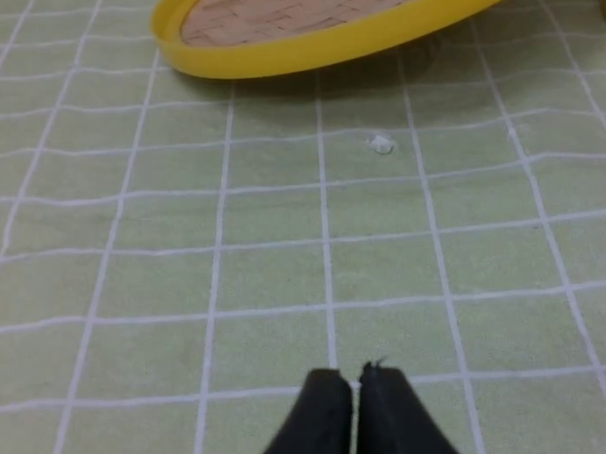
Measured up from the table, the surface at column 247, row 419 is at zero centimetres.
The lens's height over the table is twenty-three centimetres.
